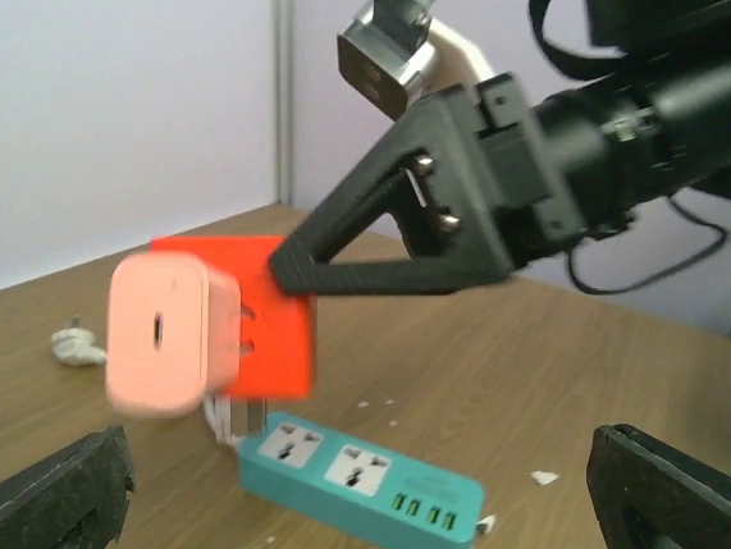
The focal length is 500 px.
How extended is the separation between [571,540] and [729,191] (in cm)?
23.0

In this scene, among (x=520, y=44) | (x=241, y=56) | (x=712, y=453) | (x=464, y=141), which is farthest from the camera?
(x=241, y=56)

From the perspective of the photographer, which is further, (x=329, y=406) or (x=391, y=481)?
(x=329, y=406)

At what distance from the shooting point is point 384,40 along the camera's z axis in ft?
0.682

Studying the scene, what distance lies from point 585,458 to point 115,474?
377 millimetres

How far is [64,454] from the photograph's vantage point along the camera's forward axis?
7.8 centimetres

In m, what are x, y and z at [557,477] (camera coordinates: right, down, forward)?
(0.140, 0.148, 0.364)

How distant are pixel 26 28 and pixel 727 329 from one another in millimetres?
870

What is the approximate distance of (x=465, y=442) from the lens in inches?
15.40

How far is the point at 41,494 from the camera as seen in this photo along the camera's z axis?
7.0 centimetres

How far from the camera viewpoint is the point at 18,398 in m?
0.400

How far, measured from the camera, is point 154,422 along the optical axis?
38.7 centimetres

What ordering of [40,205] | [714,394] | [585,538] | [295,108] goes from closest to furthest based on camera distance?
[585,538] < [714,394] < [40,205] < [295,108]

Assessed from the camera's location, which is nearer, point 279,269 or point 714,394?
point 279,269

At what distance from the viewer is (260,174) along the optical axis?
0.889m

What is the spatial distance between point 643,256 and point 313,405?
1.516 ft

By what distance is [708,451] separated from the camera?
1.311 feet

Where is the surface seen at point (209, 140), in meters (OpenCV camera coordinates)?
(-0.242, -0.208, 0.774)

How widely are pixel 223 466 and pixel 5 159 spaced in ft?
1.452

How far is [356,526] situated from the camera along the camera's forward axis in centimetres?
30.5

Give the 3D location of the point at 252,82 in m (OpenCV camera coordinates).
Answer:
(-0.183, -0.311, 0.811)

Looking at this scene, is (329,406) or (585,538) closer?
(585,538)

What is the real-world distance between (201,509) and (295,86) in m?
0.713
